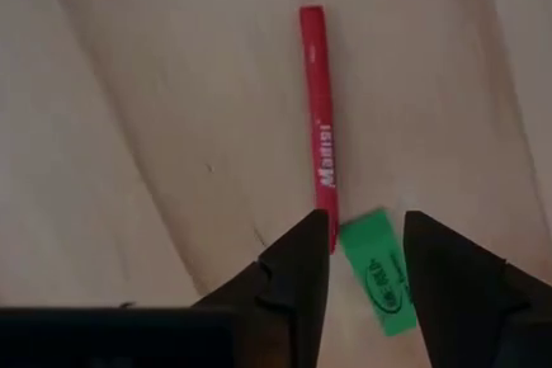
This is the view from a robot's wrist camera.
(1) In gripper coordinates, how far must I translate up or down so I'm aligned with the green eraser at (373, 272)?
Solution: Down 4.1 centimetres
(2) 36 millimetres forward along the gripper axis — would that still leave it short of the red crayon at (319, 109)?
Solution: Yep
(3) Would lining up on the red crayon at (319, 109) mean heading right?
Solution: Nope
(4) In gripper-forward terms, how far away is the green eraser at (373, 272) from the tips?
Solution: About 4.2 centimetres
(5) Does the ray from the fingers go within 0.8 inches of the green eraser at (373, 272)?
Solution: Nope
